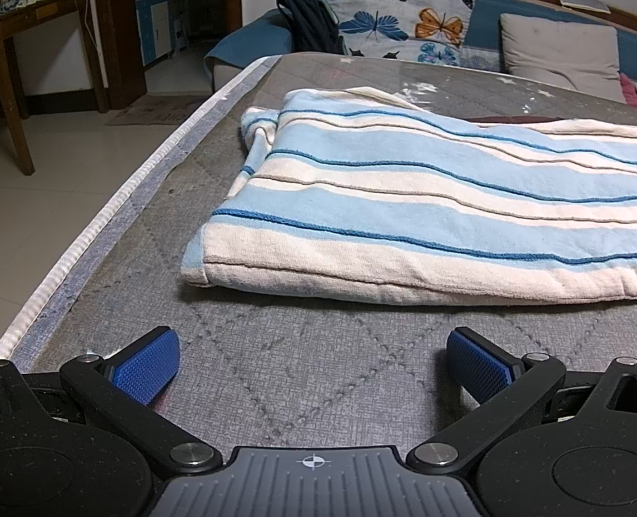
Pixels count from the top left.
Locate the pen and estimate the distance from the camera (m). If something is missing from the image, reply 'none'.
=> none
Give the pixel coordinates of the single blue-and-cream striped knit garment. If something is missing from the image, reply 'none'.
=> (461, 214)
